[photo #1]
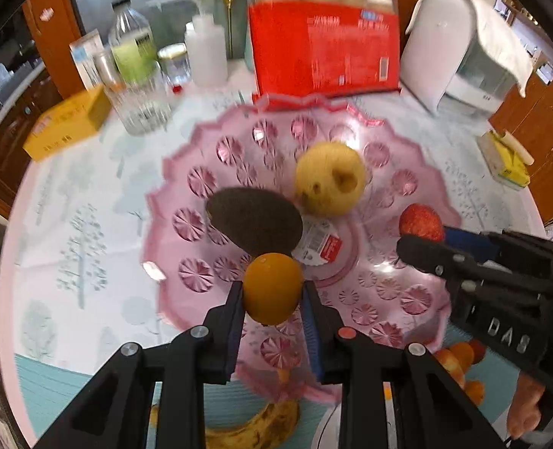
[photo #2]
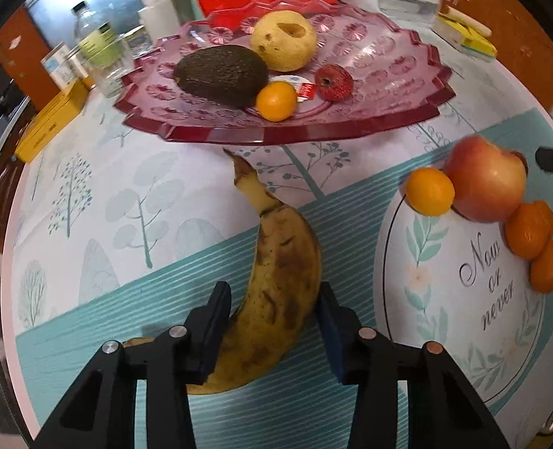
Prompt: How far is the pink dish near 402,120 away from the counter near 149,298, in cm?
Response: roughly 18.2 cm

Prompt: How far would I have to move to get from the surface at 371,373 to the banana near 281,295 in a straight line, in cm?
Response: roughly 5.3 cm

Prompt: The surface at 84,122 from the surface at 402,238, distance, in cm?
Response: roughly 43.7 cm

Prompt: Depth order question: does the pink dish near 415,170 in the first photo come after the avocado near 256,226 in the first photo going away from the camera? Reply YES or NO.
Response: YES

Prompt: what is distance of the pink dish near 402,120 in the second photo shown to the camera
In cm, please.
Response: roughly 9.0 cm

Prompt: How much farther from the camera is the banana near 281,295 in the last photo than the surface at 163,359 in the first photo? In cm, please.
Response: 3.7 cm

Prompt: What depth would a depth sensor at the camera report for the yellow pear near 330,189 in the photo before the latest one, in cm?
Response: roughly 19.1 cm

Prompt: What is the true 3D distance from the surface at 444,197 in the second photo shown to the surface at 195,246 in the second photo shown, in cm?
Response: roughly 16.5 cm

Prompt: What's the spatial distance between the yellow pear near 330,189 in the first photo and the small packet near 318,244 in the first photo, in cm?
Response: roughly 5.9 cm

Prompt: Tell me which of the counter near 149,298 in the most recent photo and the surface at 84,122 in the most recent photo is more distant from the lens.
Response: the surface at 84,122 in the most recent photo

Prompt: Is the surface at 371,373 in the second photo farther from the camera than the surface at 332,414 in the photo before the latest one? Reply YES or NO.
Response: NO

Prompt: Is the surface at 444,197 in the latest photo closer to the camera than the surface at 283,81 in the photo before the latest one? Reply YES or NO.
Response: YES

